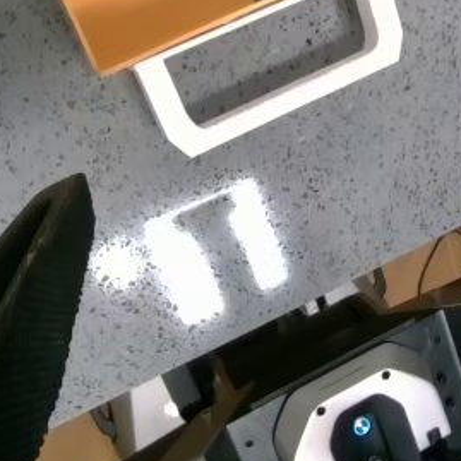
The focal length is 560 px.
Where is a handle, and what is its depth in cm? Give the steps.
Location: (197, 137)
Opposite edges: (155, 114), (395, 8)
Apparent size = √((395 − 155)² + (114 − 8)²) = 262 px
Physical size ≈ 14.5 cm
Distance = focal length × physical size / apparent size = 560 × 14.5 / 262 = 31.0 cm
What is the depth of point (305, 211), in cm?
35.4
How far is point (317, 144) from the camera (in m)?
0.35
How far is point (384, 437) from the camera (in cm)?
45.3
